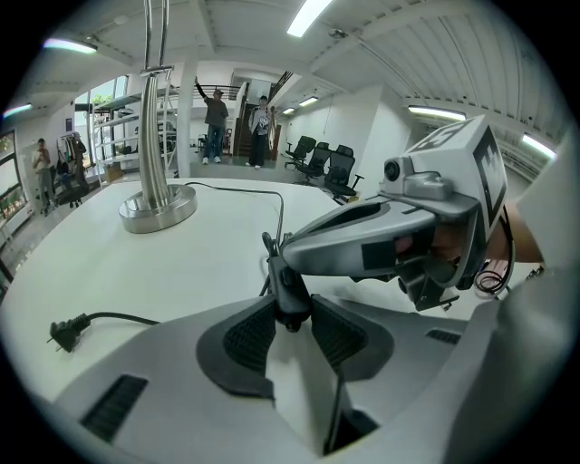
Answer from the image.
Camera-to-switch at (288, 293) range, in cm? 9.8
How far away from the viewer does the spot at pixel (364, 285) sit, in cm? 17.4
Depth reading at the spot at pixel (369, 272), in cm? 7.7
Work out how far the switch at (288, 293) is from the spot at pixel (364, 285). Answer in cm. 13.5
